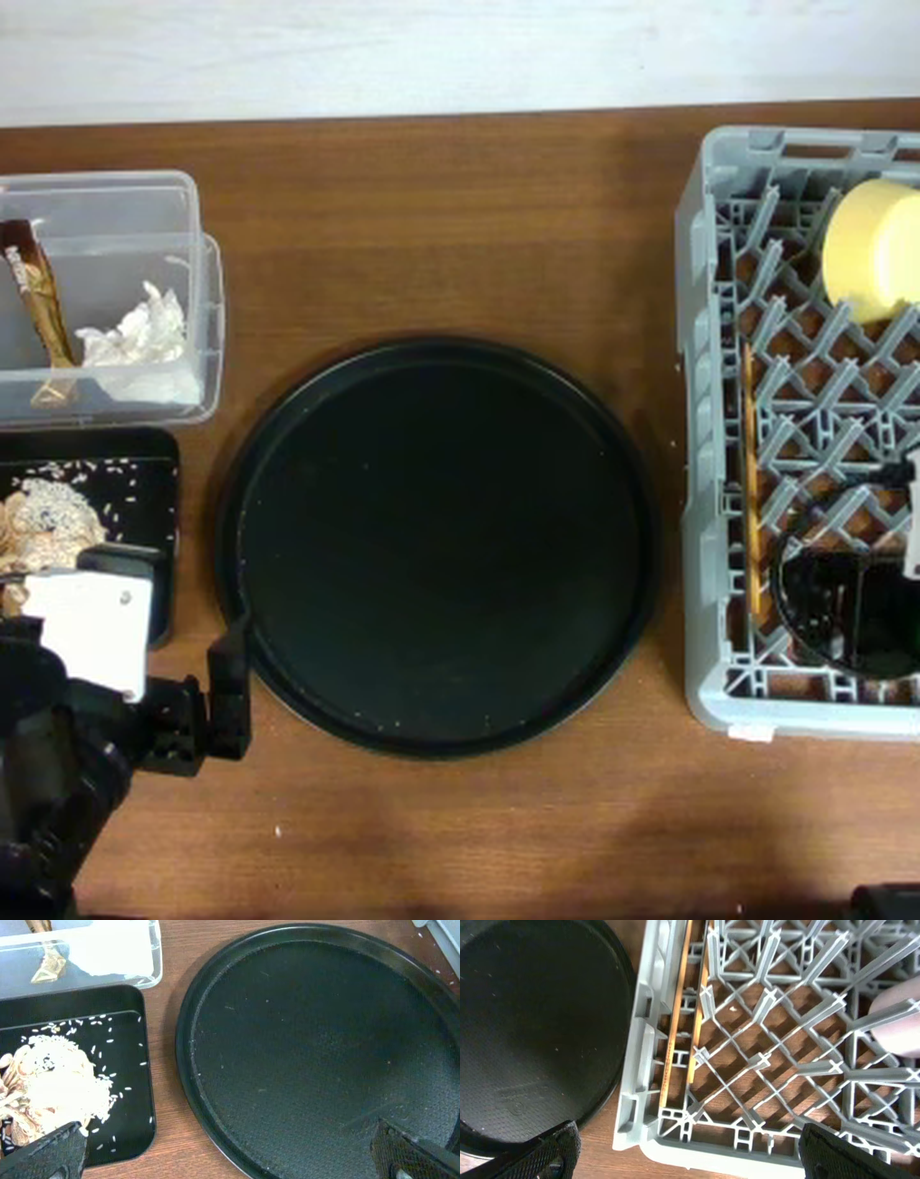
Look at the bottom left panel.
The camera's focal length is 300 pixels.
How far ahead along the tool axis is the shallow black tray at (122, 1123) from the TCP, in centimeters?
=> Something like 15.7 centimeters.
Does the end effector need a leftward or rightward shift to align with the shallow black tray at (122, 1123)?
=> Left, that's it.
